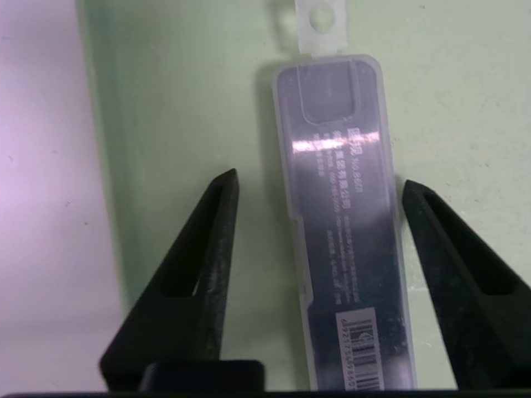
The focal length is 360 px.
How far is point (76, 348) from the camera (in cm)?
12.1
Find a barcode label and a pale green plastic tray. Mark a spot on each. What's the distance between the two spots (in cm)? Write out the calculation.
Barcode label: pixel (360, 351), depth ≈ 11.8 cm
Pale green plastic tray: pixel (519, 111), depth ≈ 12.0 cm
Gap across the image ≈ 9.7 cm
Depth gap = 12.0 - 11.8 = 0.2 cm
Distance = sqrt(gap across the image^2 + depth gap^2) = sqrt(9.7^2 + 0.2^2) = 9.7 cm
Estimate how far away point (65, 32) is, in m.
0.11
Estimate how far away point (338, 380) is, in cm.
11.9
